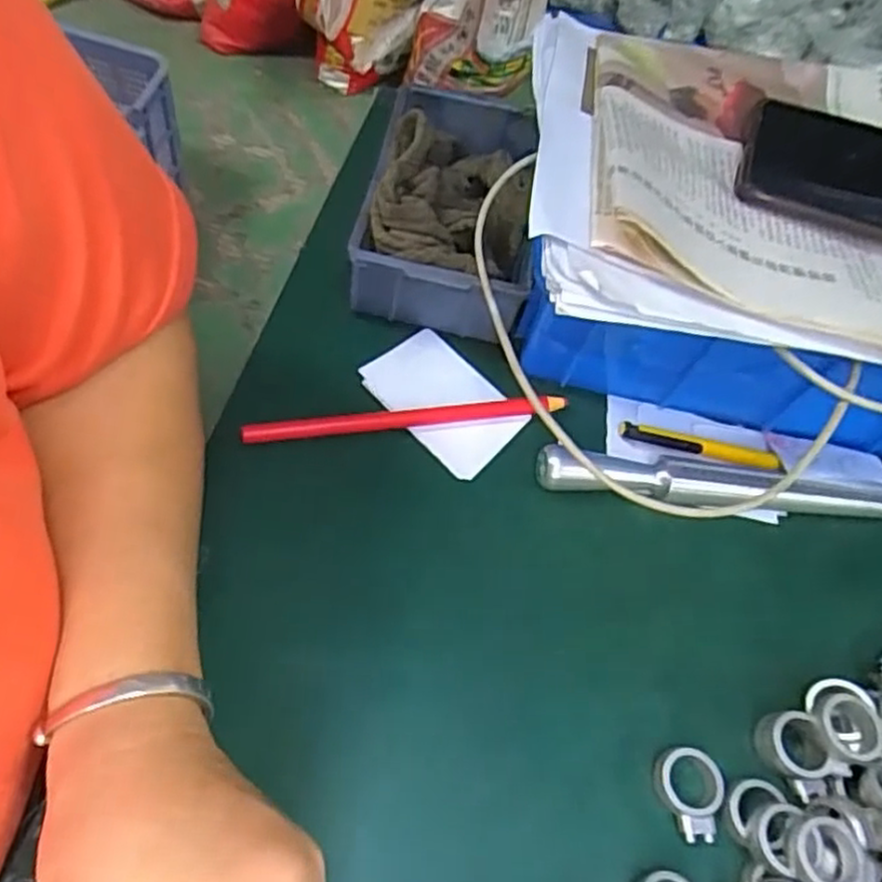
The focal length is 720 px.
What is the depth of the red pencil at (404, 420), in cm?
37.7
